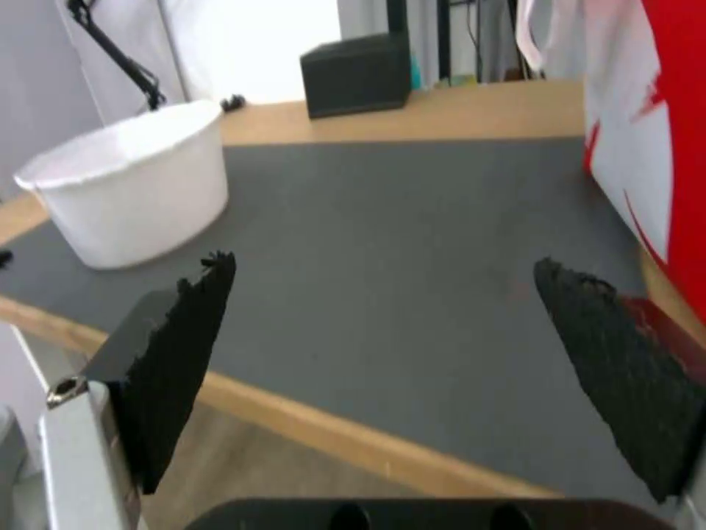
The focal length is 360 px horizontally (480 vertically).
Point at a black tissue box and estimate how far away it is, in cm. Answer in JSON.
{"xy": [351, 76], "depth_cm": 69.1}
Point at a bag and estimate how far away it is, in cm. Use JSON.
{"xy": [643, 45], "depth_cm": 19.8}
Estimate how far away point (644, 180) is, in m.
0.222
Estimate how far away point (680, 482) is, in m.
0.075
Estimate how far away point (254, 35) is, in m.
0.908
